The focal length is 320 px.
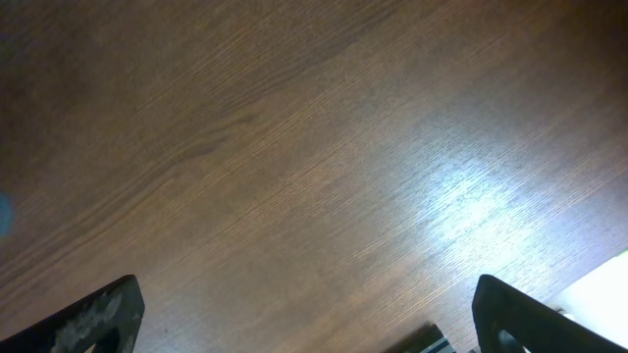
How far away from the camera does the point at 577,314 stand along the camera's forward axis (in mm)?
390

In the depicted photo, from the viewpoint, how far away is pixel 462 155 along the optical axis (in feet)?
1.11

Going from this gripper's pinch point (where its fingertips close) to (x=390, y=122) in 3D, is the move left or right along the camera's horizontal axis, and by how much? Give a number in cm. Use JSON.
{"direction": "right", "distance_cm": 8.1}

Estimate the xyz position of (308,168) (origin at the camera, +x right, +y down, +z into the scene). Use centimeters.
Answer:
(-0.3, -0.7, 32.9)

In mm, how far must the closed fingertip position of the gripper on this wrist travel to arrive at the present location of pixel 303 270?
267

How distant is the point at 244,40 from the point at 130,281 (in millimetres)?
263

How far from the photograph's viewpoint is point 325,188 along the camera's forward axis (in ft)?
1.10

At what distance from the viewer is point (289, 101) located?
1.030ft

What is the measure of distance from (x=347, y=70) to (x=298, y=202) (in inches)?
5.61

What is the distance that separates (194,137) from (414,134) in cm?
22.3

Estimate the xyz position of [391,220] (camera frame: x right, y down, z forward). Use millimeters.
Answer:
(87, 49, 348)

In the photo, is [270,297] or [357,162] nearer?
[357,162]

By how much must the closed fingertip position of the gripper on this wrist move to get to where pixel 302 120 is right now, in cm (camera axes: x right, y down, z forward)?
(-0.8, -9.0, 22.4)

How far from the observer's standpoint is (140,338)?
0.36 meters

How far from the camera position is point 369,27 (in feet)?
1.00

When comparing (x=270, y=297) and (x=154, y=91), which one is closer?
(x=154, y=91)

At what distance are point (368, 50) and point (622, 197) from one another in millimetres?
338

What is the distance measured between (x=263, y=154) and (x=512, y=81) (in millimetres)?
267

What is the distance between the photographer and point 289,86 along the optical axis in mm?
311

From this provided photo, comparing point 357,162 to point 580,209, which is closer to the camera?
point 357,162

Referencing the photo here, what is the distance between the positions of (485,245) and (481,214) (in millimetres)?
39

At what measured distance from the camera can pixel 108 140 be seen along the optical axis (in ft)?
1.01

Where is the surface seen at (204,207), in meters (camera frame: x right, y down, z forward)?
(-0.110, 0.033, 0.330)

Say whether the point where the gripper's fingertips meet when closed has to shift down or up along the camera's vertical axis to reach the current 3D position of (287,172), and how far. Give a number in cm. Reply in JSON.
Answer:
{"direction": "up", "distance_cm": 3.8}

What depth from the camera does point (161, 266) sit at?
340mm
